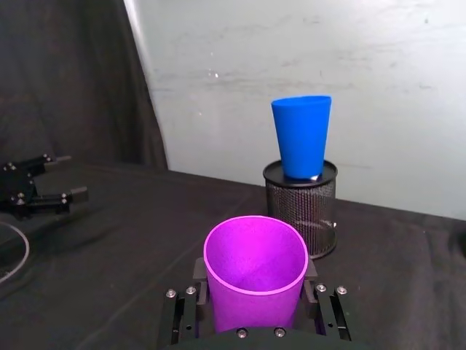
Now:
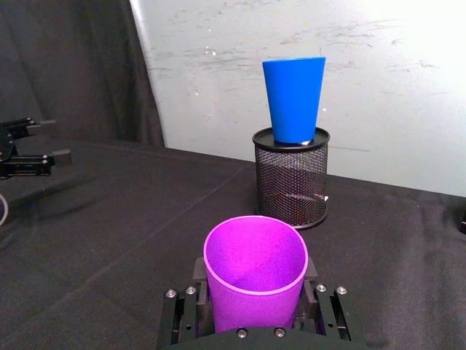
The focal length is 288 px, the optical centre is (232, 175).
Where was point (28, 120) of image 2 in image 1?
[45, 157]
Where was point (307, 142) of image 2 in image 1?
[316, 177]
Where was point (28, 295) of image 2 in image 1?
[53, 336]
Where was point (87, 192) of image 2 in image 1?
[100, 222]
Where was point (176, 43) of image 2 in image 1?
[179, 65]
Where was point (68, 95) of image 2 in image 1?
[74, 119]
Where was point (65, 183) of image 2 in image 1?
[78, 212]
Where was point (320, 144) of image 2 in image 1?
[329, 180]
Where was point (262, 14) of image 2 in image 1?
[263, 38]
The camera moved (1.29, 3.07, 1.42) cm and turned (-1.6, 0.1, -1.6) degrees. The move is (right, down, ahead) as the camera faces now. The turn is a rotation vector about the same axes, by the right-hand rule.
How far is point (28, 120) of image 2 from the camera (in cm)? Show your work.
Match in image 1: (45, 157)
Lens distortion: small
Without the rotation = (45, 157) rotated by (1.6, -0.1, 1.6) degrees = (45, 144)
Parallax in y = 144 − 120 = 24 px
Pixels from centre = 144 − 175 = -31 px
Depth = (focal length × move down − pixels from centre × move ahead) ÷ parallax = (288 × 3.07 − (-31) × 1.42) ÷ 24 = (884.16 − (-44.02)) ÷ 24 = 928.18 ÷ 24 = 38.7 cm
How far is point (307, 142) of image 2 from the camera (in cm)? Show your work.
Match in image 1: (316, 177)
Lens distortion: small
Without the rotation = (316, 177) rotated by (1.6, -0.1, 1.6) degrees = (315, 171)
Parallax in y = 171 − 142 = 29 px
Pixels from centre = 171 − 175 = -4 px
Depth = (focal length × move down − pixels from centre × move ahead) ÷ parallax = (288 × 3.07 − (-4) × 1.42) ÷ 29 = (884.16 − (-5.68)) ÷ 29 = 889.84 ÷ 29 = 30.7 cm
